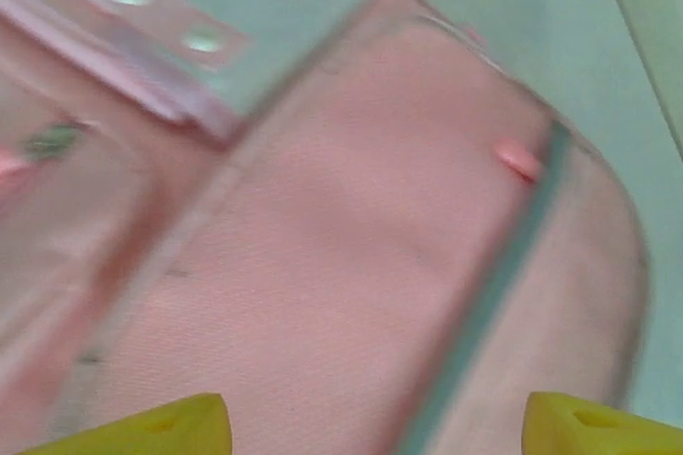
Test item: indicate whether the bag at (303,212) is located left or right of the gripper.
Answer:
Left.
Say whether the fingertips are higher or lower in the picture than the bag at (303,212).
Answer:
Lower.
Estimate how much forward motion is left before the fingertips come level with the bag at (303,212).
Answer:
9.4 cm.
